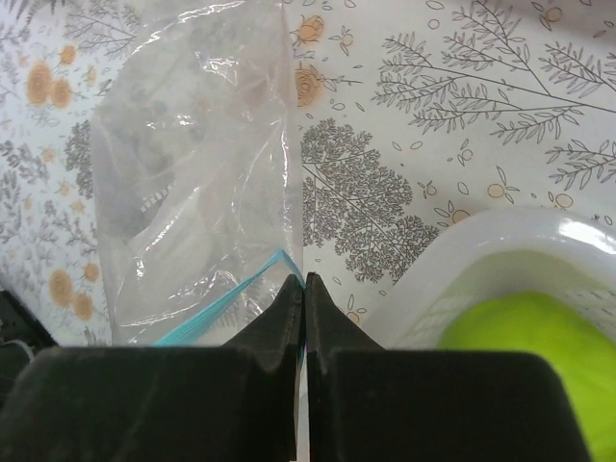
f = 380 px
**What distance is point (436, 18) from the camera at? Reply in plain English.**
Around 22.5 centimetres.

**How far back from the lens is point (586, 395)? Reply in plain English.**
Roughly 13.5 centimetres from the viewpoint.

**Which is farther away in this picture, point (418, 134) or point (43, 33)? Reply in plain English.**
Looks like point (43, 33).

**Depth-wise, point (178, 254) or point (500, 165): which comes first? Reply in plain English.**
Should be point (500, 165).

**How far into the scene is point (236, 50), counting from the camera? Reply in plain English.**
Estimated at 28.8 centimetres.

